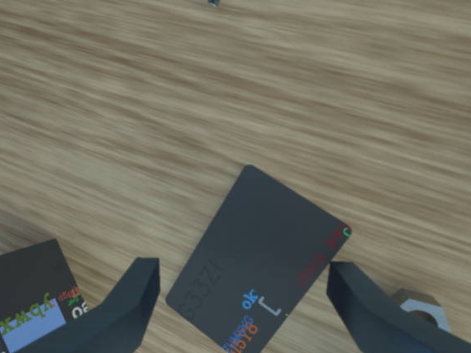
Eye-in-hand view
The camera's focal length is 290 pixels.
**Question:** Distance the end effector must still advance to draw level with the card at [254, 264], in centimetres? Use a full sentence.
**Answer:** Counting only the direction the gripper points, the card at [254, 264] is ahead of the jaw tips by 2 cm.

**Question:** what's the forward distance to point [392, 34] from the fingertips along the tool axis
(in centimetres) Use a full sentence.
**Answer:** The forward distance from the fingertips along the approach axis to point [392, 34] is 2 cm.

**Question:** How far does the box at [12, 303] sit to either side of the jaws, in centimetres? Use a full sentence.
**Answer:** To line the gripper up with the box at [12, 303], it needs to move 11 cm to the left.

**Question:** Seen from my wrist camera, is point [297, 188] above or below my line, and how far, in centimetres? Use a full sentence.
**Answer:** Relative to where the jaws point in the wrist view, point [297, 188] is 3 cm up.

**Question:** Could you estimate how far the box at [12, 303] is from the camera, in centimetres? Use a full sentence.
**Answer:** The camera sees the box at [12, 303] at a depth of 14 cm.

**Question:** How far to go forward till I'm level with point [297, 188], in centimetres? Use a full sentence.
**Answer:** In the pointing direction, the distance still to close between the jaws and point [297, 188] is 2 cm.

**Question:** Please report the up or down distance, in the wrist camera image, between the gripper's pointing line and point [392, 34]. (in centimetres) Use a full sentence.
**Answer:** The up/down offset of point [392, 34] from the tool axis, in the gripper's frame, is 9 cm up.

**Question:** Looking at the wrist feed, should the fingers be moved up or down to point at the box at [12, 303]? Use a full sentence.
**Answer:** Going by the hand-eye camera, the hand must shift toward the box at [12, 303] down.

